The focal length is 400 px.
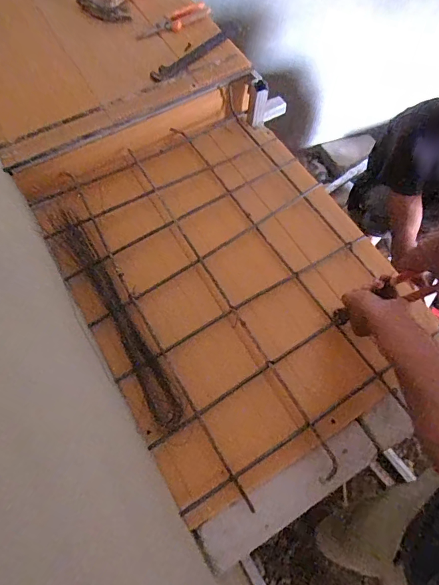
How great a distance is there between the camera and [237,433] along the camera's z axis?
617 mm

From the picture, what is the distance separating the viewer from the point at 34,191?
2.648 ft

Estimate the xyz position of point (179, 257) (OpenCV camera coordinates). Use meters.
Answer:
(-0.086, -0.076, 0.867)

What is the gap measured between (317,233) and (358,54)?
117.8cm

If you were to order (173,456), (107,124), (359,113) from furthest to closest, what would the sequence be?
(359,113)
(107,124)
(173,456)

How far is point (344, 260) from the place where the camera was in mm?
748

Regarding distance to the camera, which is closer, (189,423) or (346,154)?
(189,423)

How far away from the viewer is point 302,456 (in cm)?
61.2

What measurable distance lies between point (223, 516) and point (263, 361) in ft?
0.773

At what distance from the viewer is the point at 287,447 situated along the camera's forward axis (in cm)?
61.3

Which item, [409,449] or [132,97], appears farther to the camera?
[132,97]

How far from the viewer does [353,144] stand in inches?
72.65

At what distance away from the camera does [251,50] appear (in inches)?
58.90

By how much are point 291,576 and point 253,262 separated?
3.390 feet

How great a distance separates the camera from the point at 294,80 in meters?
1.635

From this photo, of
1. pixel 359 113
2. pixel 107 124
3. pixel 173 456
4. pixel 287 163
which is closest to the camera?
pixel 173 456

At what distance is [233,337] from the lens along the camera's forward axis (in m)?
0.696

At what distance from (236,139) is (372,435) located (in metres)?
0.665

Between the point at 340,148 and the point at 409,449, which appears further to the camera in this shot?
the point at 340,148

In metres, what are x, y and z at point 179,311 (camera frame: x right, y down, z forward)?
(-0.071, 0.034, 0.720)

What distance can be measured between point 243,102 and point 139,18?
34.3 centimetres

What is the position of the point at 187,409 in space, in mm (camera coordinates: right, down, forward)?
(-50, 185, 631)

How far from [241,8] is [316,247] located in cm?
104.4
